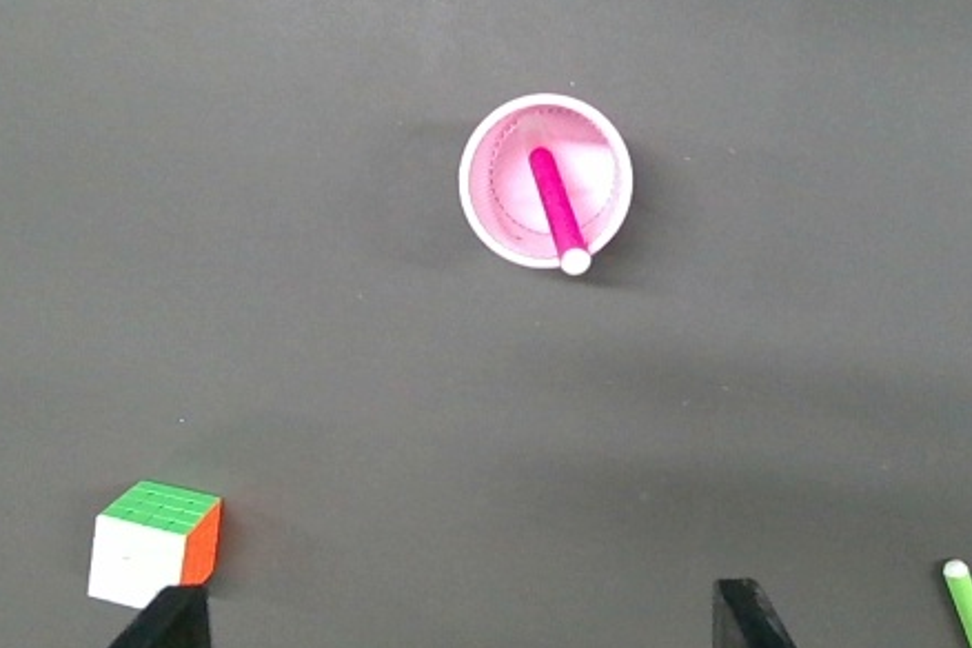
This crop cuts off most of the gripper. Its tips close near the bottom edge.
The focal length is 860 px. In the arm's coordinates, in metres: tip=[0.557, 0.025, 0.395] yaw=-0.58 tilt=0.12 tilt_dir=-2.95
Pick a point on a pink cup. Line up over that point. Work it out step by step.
Pink cup: at (502, 183)
Spot straight below the gripper: (558, 302)
Gap right in the picture ≈ -0.034 m
Gap up in the picture ≈ 0.077 m
Picture right, in the arm's axes = (cos(yaw), sin(yaw)) = (cos(-0.58), sin(-0.58)) = (0.836, -0.548)
Picture up, in the arm's axes = (-sin(yaw), cos(yaw)) = (0.548, 0.836)
Move = gap right * picture right + gap up * picture up = -0.034 * (0.836, -0.548) + 0.077 * (0.548, 0.836) = (0.014, 0.083) m
Target = tip + move = (0.557, 0.025) + (0.014, 0.083) = (0.571, 0.108) m
Length of the move = sqrt(0.014^2 + 0.083^2) = 0.084 m
Lined up to begin with (within 0.02 m)? 0.084 >= 0.02, so no
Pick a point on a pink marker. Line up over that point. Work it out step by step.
Pink marker: at (558, 205)
Spot straight below the gripper: (558, 302)
Gap right in the picture ≈ 0.004 m
Gap up in the picture ≈ 0.067 m
Picture right, in the arm's axes = (cos(yaw), sin(yaw)) = (cos(-0.58), sin(-0.58)) = (0.836, -0.548)
Picture up, in the arm's axes = (-sin(yaw), cos(yaw)) = (0.548, 0.836)
Move = gap right * picture right + gap up * picture up = 0.004 * (0.836, -0.548) + 0.067 * (0.548, 0.836) = (0.040, 0.054) m
Target = tip + move = (0.557, 0.025) + (0.040, 0.054) = (0.597, 0.079) m
Length of the move = sqrt(0.040^2 + 0.054^2) = 0.067 m
Lined up to begin with (within 0.02 m)? 0.067 >= 0.02, so no
